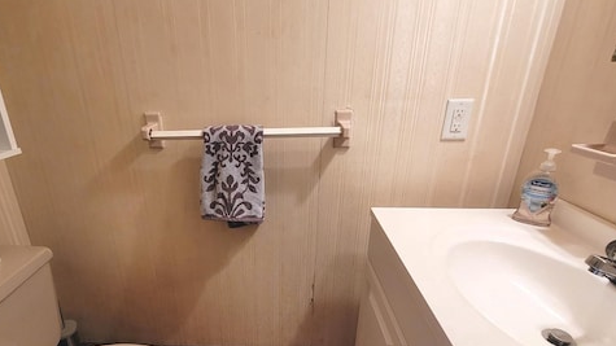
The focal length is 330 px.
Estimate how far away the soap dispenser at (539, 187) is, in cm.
87.3
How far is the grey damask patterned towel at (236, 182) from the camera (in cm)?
103.5
